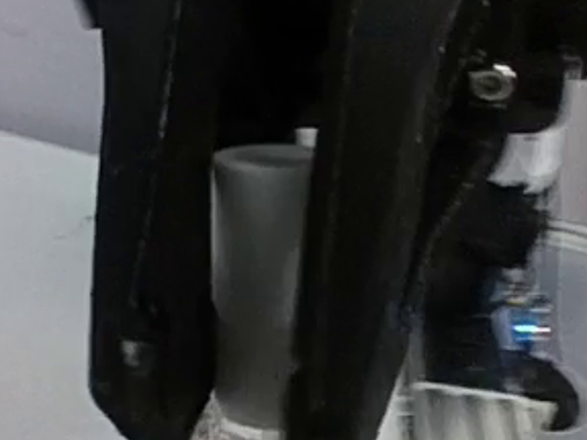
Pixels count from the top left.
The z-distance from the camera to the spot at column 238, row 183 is 8 centimeters.
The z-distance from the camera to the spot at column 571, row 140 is 73 centimeters.
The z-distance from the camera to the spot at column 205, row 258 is 8 centimeters.
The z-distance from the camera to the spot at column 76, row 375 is 46 centimeters.
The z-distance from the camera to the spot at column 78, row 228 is 61 centimeters.
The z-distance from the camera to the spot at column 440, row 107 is 7 centimeters.
